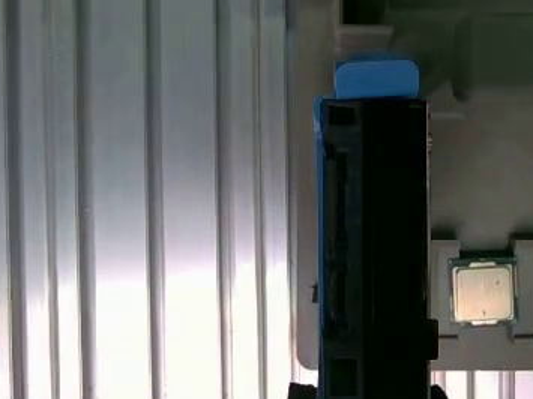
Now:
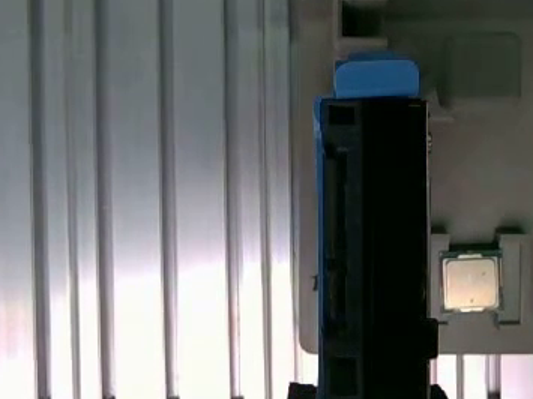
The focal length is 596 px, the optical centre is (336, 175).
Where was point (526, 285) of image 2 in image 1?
out of view
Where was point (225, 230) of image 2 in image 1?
[217, 233]
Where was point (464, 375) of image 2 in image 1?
[475, 393]
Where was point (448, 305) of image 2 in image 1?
[458, 317]
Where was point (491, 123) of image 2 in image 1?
[505, 120]
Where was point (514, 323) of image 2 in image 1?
[529, 336]
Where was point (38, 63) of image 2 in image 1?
[14, 55]
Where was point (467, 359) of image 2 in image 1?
[479, 375]
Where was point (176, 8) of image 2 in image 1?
out of view
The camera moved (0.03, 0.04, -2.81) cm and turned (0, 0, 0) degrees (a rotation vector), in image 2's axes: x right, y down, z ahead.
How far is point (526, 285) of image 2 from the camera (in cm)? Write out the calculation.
In image 1: out of view, so can't triangulate
Estimated depth ≈ 35.0 cm
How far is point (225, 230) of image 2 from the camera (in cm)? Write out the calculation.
In image 1: (217, 233)
Lens distortion: small
Without the rotation = (217, 233) rotated by (0, 0, 0) degrees = (217, 233)
Shift in x = 217 - 225 = -8 px, too small to triangulate
Estimated depth ≈ 36.5 cm
